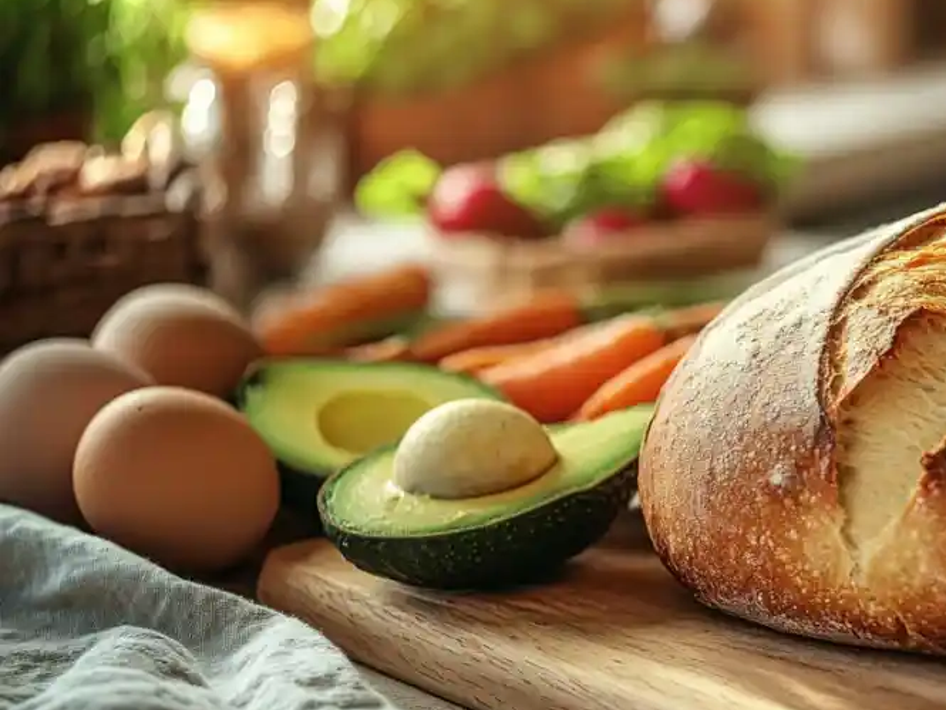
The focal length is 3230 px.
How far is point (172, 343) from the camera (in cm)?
105.7
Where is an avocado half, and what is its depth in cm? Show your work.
Position in the image: (494, 518)
Endpoints: (336, 545), (638, 477)
Size in the image = √((638 − 336)² + (545 − 477)²) = 310 px
Real size ≈ 8.9 cm
Depth = focal length × real size ÷ size in the image = 3230 × 8.9 ÷ 310 = 92.7 cm
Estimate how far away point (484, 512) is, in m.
0.926
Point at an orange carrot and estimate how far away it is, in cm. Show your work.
Position in the image: (574, 366)
Endpoints: (507, 397), (657, 329)
Size in the image = √((657 − 507)² + (397 − 329)²) = 165 px
Real size ≈ 5.6 cm
Depth = focal length × real size ÷ size in the image = 3230 × 5.6 ÷ 165 = 109.6 cm
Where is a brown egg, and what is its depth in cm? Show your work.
Position in the image: (177, 478)
Endpoints: (84, 436), (272, 521)
Size in the image = √((272 − 84)² + (521 − 436)²) = 206 px
Real size ≈ 6.2 cm
Depth = focal length × real size ÷ size in the image = 3230 × 6.2 ÷ 206 = 97.2 cm
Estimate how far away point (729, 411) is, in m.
0.905
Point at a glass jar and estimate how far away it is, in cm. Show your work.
Position in the image: (258, 142)
Endpoints: (245, 3), (272, 279)
Size in the image = √((272 − 245)² + (279 − 3)²) = 277 px
Real size ≈ 12.1 cm
Depth = focal length × real size ÷ size in the image = 3230 × 12.1 ÷ 277 = 141.1 cm
